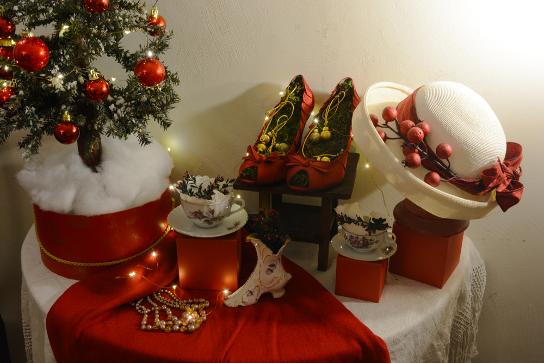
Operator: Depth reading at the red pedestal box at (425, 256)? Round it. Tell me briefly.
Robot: Depth: 34 in.
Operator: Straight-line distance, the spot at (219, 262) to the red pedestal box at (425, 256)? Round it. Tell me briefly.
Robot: Best guess: 15 in.
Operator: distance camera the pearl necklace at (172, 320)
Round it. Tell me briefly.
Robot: 32 in or so.
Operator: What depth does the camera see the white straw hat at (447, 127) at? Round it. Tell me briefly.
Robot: 31 in from the camera.
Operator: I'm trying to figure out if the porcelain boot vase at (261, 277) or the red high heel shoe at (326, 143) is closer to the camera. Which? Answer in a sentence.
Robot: The nearer one is the porcelain boot vase.
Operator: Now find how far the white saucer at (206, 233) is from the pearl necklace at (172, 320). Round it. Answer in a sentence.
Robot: They're about 6 in apart.
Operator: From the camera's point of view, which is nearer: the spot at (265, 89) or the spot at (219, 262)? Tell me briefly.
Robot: Going with the spot at (219, 262).
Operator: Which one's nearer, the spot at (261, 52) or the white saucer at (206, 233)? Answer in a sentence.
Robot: Pretty sure it's the white saucer at (206, 233).
